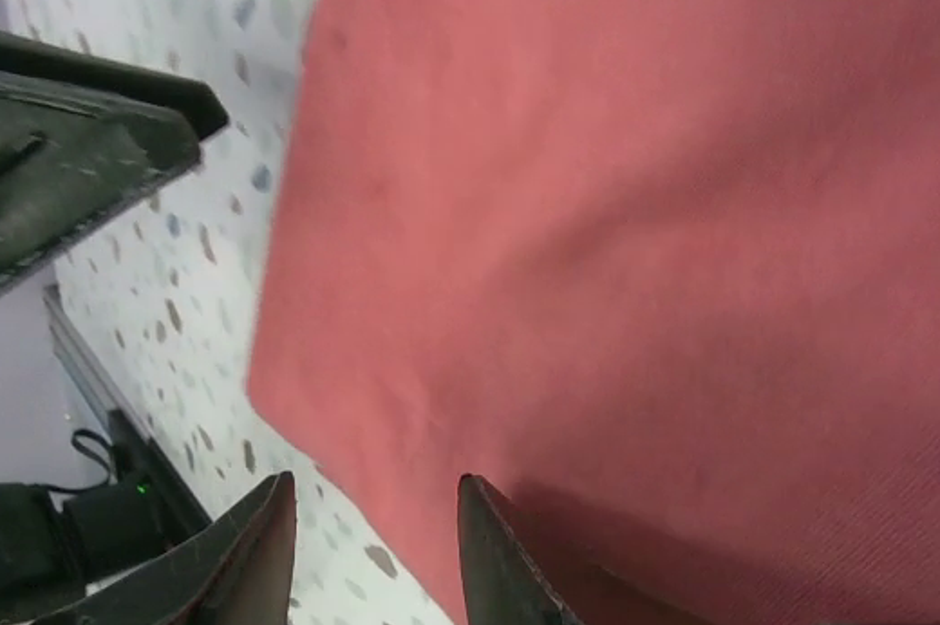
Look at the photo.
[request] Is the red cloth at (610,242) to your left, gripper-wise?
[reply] no
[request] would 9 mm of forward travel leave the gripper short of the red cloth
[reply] yes
